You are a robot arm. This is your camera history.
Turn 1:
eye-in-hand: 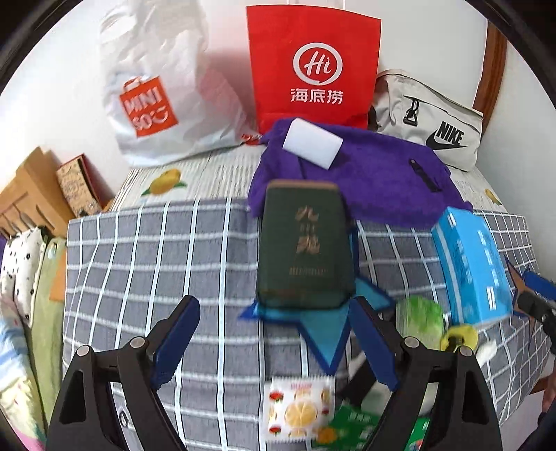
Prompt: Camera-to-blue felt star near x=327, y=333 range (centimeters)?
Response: approximately 18.9 cm

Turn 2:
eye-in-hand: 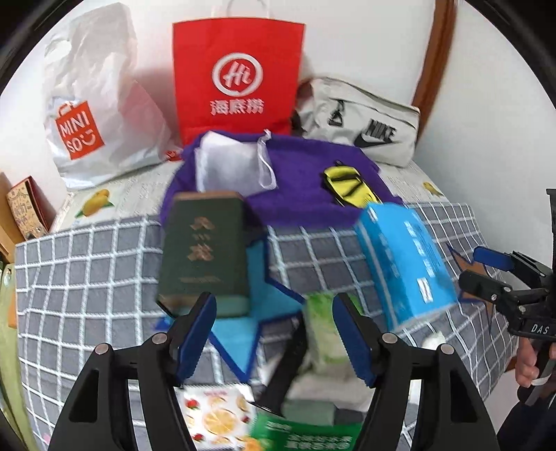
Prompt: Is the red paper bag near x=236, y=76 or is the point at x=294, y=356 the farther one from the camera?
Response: the red paper bag near x=236, y=76

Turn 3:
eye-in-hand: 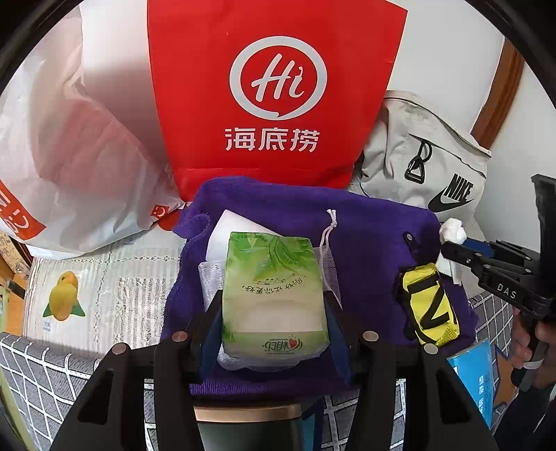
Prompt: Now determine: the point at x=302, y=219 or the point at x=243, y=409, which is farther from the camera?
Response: the point at x=302, y=219

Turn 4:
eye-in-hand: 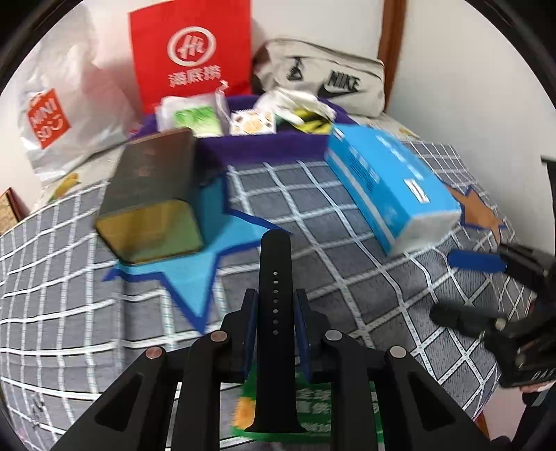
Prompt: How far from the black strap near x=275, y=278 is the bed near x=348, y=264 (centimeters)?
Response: approximately 7.1 cm

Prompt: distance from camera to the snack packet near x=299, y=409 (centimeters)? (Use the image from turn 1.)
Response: approximately 14.0 cm

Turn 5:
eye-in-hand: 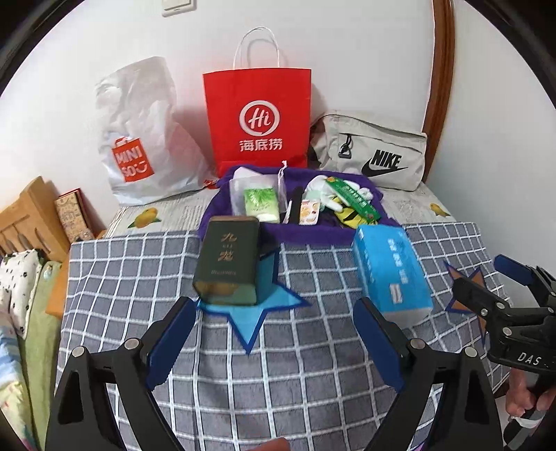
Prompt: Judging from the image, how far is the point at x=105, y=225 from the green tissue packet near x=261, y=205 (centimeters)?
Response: approximately 70.6 cm

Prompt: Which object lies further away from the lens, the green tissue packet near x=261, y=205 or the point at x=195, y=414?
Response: the green tissue packet near x=261, y=205

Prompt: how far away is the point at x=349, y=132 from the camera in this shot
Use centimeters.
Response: approximately 44.6 cm

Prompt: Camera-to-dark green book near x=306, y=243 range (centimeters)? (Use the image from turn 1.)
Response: approximately 17.4 cm

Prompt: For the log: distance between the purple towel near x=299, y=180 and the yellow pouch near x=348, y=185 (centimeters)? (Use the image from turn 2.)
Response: approximately 8.1 cm

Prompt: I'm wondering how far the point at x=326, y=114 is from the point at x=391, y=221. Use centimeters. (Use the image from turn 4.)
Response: approximately 21.2 cm

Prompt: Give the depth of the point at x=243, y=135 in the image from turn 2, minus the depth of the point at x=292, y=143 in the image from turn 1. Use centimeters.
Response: 7.0 cm

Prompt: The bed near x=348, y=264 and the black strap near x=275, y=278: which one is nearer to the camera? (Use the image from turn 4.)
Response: the black strap

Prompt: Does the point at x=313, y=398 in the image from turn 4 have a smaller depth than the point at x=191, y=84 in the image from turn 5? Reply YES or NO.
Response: YES

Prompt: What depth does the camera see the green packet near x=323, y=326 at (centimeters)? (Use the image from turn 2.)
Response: approximately 16.7 cm

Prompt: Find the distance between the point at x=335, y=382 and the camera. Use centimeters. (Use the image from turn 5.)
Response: approximately 20.8 cm

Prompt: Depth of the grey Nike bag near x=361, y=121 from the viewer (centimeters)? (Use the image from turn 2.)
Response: approximately 37.6 cm

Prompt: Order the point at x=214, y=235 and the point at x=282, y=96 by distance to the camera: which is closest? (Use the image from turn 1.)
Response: the point at x=214, y=235

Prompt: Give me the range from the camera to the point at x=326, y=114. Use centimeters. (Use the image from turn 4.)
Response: approximately 27.6 cm

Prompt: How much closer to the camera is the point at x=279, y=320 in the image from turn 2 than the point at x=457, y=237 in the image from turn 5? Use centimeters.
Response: 16.1 cm

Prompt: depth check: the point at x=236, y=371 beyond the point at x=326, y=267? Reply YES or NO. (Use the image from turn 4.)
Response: NO

